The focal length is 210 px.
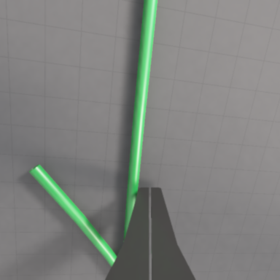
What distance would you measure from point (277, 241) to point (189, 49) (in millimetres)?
134

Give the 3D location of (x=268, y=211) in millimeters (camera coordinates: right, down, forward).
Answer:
(79, 44, 130)

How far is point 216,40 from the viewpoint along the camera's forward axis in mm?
98

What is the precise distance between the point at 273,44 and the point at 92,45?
0.280 ft

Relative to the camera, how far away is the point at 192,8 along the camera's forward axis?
93 millimetres

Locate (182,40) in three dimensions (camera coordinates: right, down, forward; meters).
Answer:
(0.019, -0.045, 0.097)

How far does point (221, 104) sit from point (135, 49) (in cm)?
5.0

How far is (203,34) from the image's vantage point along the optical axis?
0.097 m

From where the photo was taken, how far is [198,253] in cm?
13.3

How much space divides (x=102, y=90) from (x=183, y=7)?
51 mm

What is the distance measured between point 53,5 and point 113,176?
0.262ft

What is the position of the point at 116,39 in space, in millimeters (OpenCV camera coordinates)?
(-10, -44, 93)

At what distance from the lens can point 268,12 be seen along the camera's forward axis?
9.8 centimetres

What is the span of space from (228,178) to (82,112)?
87 millimetres

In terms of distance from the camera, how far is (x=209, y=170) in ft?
0.385

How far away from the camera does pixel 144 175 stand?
113 mm

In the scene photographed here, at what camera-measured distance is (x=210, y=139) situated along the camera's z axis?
0.368 ft

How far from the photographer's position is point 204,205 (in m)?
0.123
